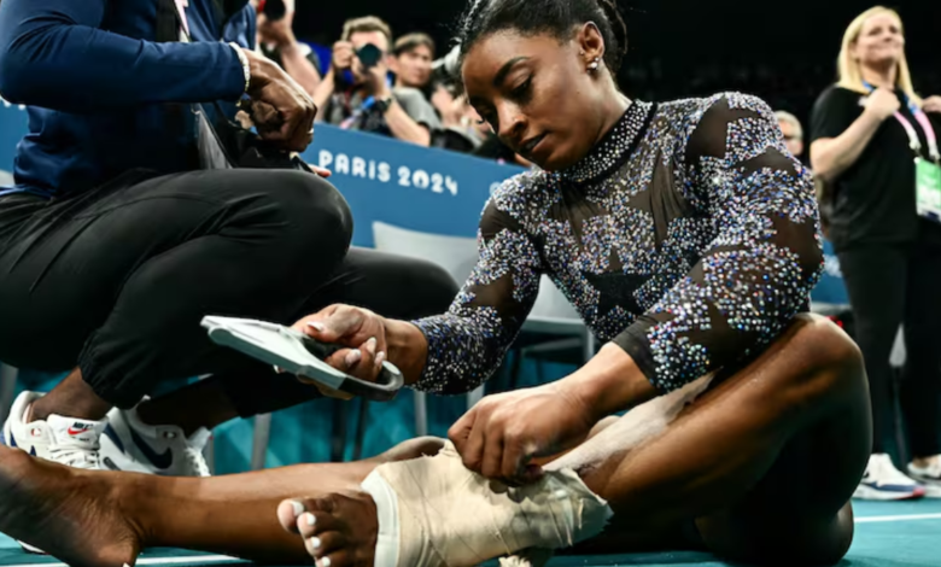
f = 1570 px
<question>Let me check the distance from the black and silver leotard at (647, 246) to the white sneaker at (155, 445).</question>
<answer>Approximately 0.84 m.</answer>
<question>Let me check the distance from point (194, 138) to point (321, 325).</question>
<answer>Approximately 0.58 m.</answer>
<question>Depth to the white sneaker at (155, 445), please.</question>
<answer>Approximately 2.42 m.</answer>
